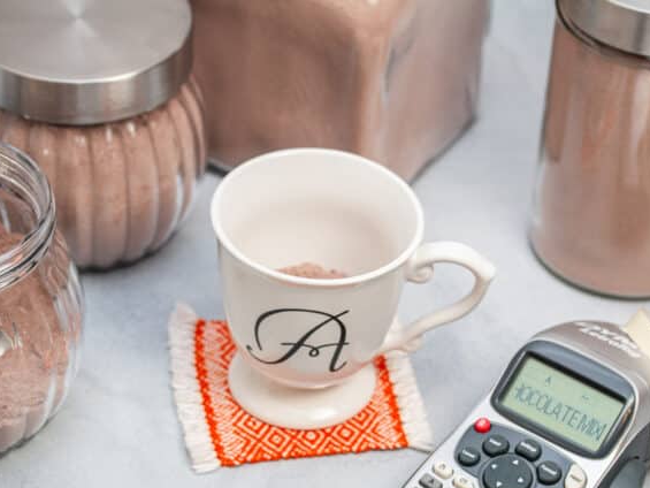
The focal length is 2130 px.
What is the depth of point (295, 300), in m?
0.90
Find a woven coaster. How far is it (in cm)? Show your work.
Pixel: (266, 440)
Edge pixels: (174, 389), (429, 433)
Size in pixels = sqrt((429 - 174)^2 + (433 - 389)^2) = 259 px
True size ≈ 11.8 cm
Distance from the camera = focal length * true size / size in pixels = 2130 * 11.8 / 259 = 97.0 cm
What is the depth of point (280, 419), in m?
0.96
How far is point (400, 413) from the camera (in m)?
0.97
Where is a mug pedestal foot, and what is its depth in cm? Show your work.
Pixel: (299, 399)
Edge pixels: (231, 393), (368, 402)
Size in pixels = sqrt((368 - 231)^2 + (402 - 393)^2) = 137 px
True size ≈ 6.2 cm
Distance from the camera = focal length * true size / size in pixels = 2130 * 6.2 / 137 = 96.4 cm
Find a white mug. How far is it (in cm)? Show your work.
Pixel: (328, 238)
Edge pixels: (211, 208), (457, 319)
Size in pixels = sqrt((457 - 211)^2 + (319 - 208)^2) = 270 px
True size ≈ 12.0 cm
Distance from the camera = focal length * true size / size in pixels = 2130 * 12.0 / 270 = 94.7 cm
